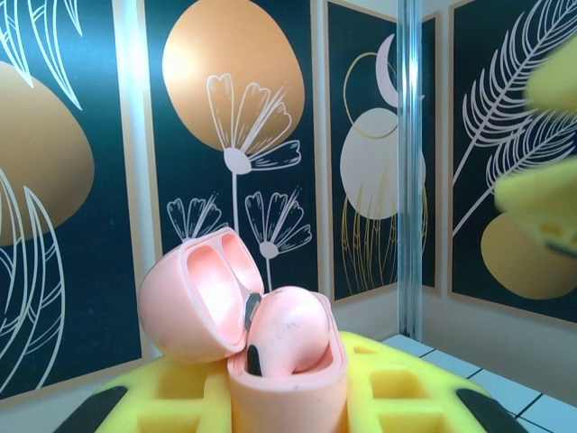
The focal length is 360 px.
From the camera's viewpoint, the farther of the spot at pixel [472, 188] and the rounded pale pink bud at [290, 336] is the spot at pixel [472, 188].
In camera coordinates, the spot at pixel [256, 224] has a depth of 64.3 centimetres.
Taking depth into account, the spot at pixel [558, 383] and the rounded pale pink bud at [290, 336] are 80.5 centimetres apart.
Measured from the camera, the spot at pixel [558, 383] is 64.1 centimetres away.
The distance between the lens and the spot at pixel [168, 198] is 55.0 centimetres.
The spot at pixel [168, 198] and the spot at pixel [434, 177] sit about 58.7 centimetres from each other.
